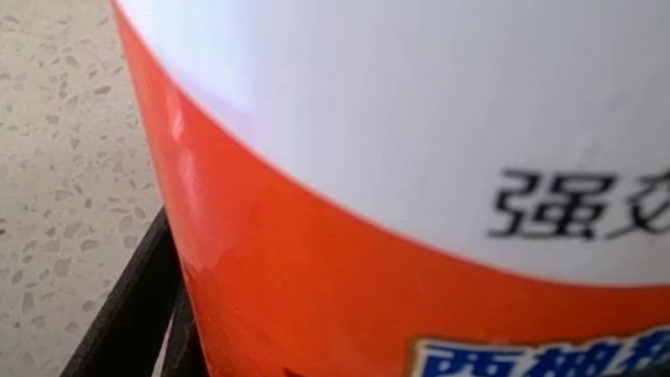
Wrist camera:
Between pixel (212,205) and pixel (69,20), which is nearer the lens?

pixel (212,205)

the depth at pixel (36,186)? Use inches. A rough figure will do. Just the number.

8

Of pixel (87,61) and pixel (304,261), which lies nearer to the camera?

pixel (304,261)

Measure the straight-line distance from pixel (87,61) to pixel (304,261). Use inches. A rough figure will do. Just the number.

8

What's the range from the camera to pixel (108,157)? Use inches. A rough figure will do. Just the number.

9

